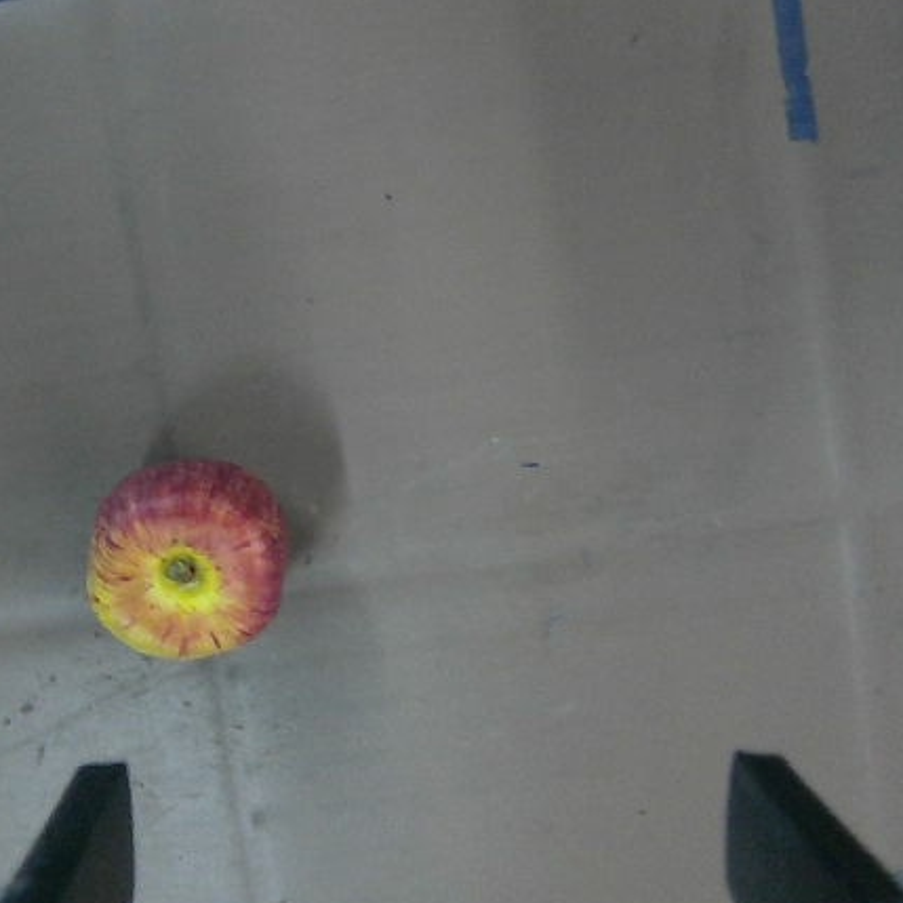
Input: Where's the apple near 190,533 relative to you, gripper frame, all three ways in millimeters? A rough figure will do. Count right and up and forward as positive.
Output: (-65, +9, +156)
